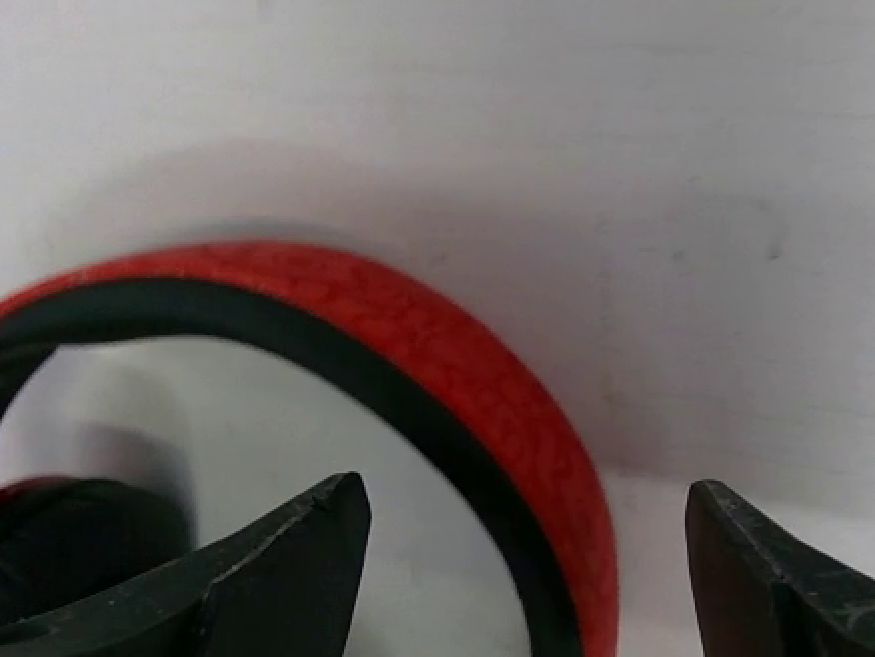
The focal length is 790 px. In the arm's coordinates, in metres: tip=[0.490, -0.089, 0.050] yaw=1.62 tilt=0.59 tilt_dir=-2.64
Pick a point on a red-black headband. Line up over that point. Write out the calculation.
Red-black headband: pixel (427, 341)
Where the gripper would land: (523, 494)
Gap right in the picture ≈ -0.018 m
Gap up in the picture ≈ 0.029 m
Picture right, in the arm's axes = (cos(yaw), sin(yaw)) = (cos(1.62), sin(1.62)) = (-0.049, 0.999)
Picture up, in the arm's axes = (-sin(yaw), cos(yaw)) = (-0.999, -0.049)
Move = gap right · picture right + gap up · picture up = -0.018 · (-0.049, 0.999) + 0.029 · (-0.999, -0.049) = (-0.028, -0.019) m
New position = tip + move = (0.490, -0.089) + (-0.028, -0.019) = (0.462, -0.108) m
Distance to move = √((-0.028)² + (-0.019)²) = 0.034 m
Lined up before the move (within 0.02 m)? 0.034 ≥ 0.02, so no
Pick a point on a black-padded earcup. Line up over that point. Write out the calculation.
Black-padded earcup: pixel (47, 559)
Where the gripper would land: (523, 494)
Gap right in the picture ≈ -0.107 m
Gap up in the picture ≈ -0.024 m
Picture right, in the arm's axes = (cos(yaw), sin(yaw)) = (cos(1.62), sin(1.62)) = (-0.049, 0.999)
Picture up, in the arm's axes = (-sin(yaw), cos(yaw)) = (-0.999, -0.049)
Move = gap right · picture right + gap up · picture up = -0.107 · (-0.049, 0.999) + (-0.024) · (-0.999, -0.049) = (0.029, -0.106) m
New position = tip + move = (0.490, -0.089) + (0.029, -0.106) = (0.519, -0.195) m
Distance to move = √(0.029² + (-0.106)²) = 0.110 m
Lined up before the move (within 0.02 m)? 0.110 ≥ 0.02, so no
